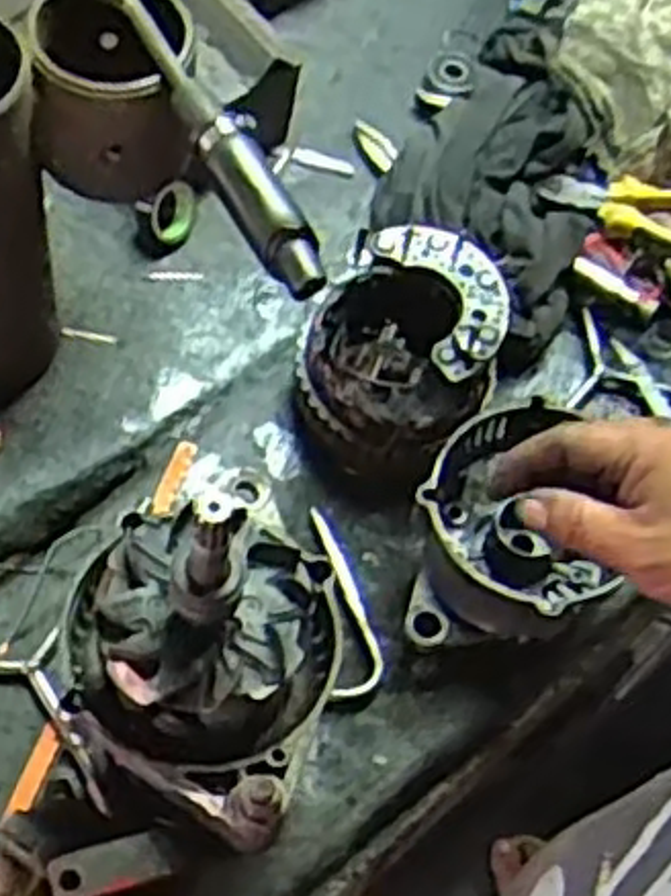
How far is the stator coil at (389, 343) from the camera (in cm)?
77.5
